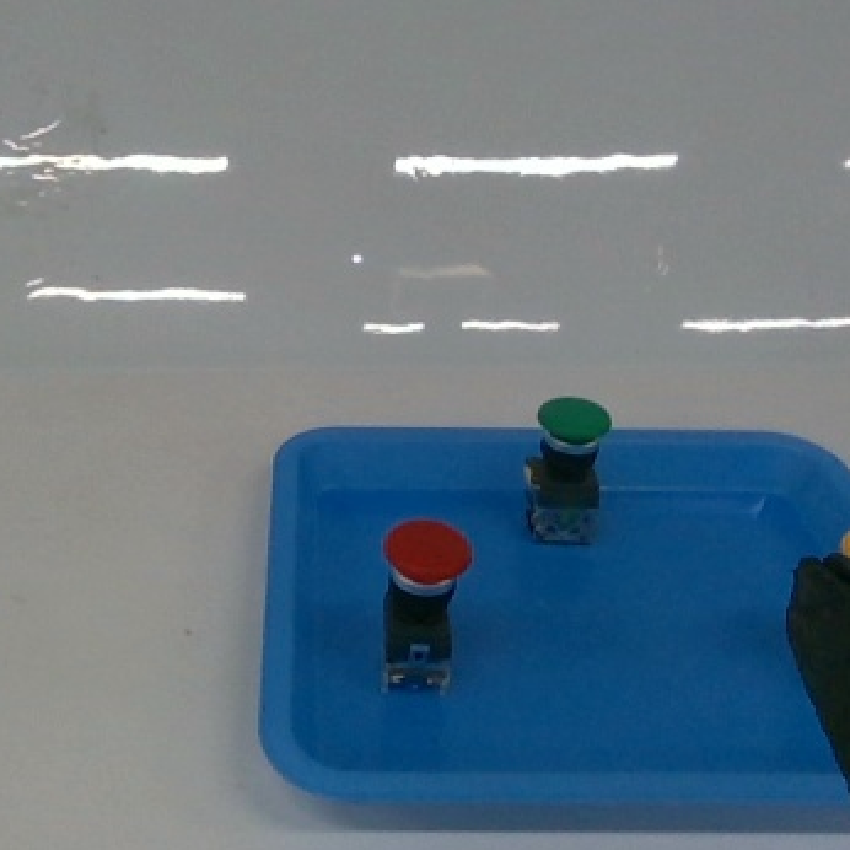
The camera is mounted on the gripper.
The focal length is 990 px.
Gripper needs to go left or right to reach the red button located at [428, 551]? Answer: right
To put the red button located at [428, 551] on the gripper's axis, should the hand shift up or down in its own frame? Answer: down
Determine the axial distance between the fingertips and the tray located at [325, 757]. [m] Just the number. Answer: 0.198
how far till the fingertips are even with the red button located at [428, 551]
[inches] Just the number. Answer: 9.7
